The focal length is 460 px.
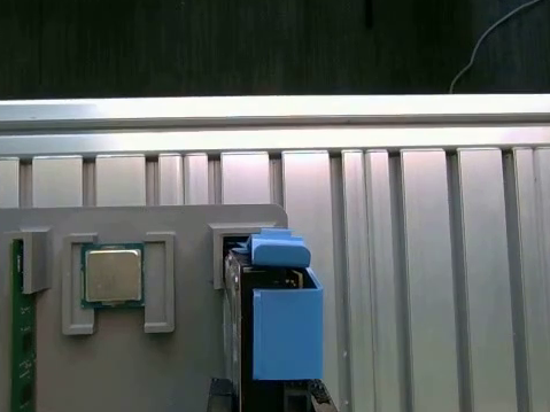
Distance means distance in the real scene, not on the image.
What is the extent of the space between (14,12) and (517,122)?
3.740 ft

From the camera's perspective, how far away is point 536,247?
318 mm

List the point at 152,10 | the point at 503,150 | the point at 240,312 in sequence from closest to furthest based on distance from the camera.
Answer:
1. the point at 240,312
2. the point at 503,150
3. the point at 152,10

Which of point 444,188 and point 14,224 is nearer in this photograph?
point 14,224

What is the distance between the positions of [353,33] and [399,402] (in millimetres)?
1027

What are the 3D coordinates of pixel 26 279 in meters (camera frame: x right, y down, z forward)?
(-0.137, 0.041, 0.240)

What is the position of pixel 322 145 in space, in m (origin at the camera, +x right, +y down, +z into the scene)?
(0.030, -0.040, 0.300)

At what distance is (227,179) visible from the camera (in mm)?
288

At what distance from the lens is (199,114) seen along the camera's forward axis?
287mm

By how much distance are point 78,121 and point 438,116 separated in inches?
9.24

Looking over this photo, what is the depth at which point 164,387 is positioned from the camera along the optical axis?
0.270 m

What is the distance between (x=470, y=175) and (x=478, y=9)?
110.1cm

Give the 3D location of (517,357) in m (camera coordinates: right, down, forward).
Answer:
(0.160, 0.100, 0.312)

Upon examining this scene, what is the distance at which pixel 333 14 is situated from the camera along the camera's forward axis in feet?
3.762

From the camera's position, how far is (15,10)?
1.034 metres

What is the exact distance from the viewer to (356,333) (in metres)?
0.296

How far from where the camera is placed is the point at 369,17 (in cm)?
116.2

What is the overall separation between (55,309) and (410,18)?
116.8 centimetres

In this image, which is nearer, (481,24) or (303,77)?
(303,77)

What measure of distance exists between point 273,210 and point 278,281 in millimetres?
157

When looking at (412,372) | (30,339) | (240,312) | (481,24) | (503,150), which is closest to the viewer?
(240,312)

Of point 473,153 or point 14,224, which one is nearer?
point 14,224

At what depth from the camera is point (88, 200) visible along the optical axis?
27.6cm
